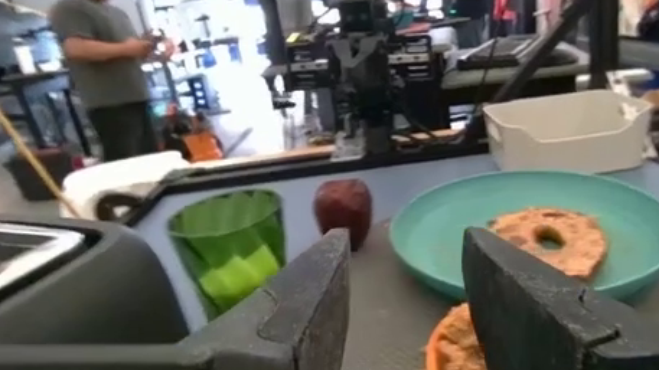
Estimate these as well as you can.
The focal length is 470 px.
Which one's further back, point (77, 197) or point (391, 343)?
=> point (77, 197)
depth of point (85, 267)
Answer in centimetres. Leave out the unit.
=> 17.6
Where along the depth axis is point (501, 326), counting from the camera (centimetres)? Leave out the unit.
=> 8.6
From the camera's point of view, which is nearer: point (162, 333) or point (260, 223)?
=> point (162, 333)
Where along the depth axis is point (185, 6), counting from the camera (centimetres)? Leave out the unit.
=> 465.6
